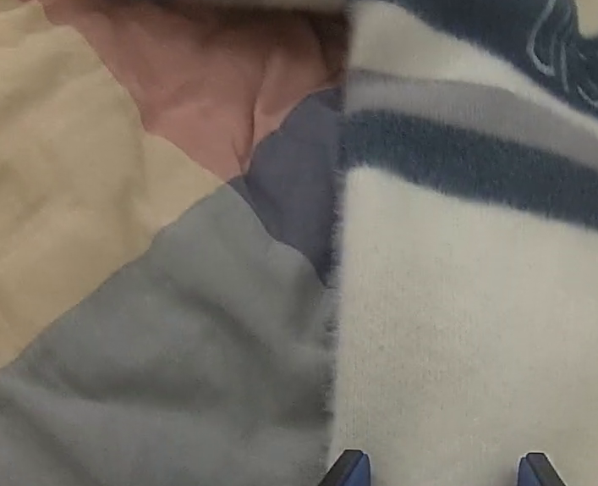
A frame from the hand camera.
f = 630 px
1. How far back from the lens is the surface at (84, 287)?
0.170 m
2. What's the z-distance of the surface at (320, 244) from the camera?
0.200 m
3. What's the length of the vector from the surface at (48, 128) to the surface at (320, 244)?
0.098 m
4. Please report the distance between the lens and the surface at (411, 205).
0.199 m
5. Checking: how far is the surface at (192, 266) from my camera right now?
0.184 m
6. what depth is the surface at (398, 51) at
0.248 m
